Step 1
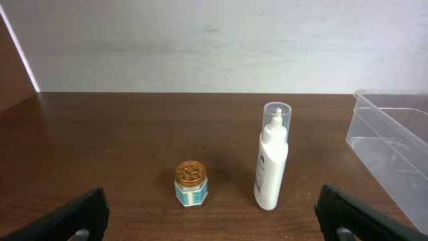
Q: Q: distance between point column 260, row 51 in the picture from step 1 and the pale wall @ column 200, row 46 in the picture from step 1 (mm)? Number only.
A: 159
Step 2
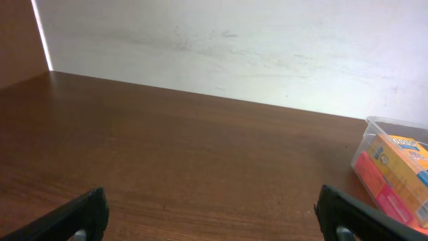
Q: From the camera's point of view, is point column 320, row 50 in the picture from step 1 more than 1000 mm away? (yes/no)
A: no
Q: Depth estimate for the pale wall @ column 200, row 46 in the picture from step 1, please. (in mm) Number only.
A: 571
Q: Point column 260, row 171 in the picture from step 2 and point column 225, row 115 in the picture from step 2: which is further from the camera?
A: point column 225, row 115 in the picture from step 2
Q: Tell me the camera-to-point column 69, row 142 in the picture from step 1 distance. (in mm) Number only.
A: 429
